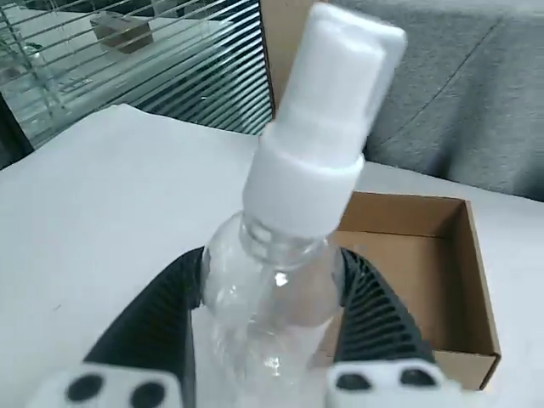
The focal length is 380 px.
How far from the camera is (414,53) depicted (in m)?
0.380

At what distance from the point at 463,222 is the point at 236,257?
0.282 meters

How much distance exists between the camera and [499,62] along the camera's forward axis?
0.336m

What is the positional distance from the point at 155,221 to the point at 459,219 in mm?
323

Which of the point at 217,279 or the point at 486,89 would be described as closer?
the point at 217,279

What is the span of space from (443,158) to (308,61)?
397mm

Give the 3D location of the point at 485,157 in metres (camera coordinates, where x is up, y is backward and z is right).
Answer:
(0.048, -0.397, 0.211)

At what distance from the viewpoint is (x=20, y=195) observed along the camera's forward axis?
20.02 inches

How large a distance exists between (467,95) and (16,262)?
0.502 meters

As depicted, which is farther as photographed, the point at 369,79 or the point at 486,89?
the point at 486,89

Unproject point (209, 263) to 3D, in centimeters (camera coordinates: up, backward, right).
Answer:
(-1.9, -12.2, -2.3)

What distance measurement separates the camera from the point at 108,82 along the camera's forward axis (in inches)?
26.01

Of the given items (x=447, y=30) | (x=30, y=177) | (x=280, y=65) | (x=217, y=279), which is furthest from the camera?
(x=280, y=65)

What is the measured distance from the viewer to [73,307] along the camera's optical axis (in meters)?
0.372

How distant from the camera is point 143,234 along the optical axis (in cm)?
43.7

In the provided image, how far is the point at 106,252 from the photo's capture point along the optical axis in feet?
1.381

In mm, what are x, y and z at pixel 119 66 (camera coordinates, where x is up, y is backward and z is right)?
(242, -677, -284)

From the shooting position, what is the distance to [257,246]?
0.363ft

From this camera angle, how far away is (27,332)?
1.160ft

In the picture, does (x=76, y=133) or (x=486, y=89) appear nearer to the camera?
(x=486, y=89)

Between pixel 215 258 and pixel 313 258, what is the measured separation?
31 millimetres

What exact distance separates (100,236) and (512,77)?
44.7 cm

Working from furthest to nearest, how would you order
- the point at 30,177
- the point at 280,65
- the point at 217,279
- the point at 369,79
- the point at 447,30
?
the point at 280,65 > the point at 30,177 > the point at 447,30 > the point at 217,279 > the point at 369,79
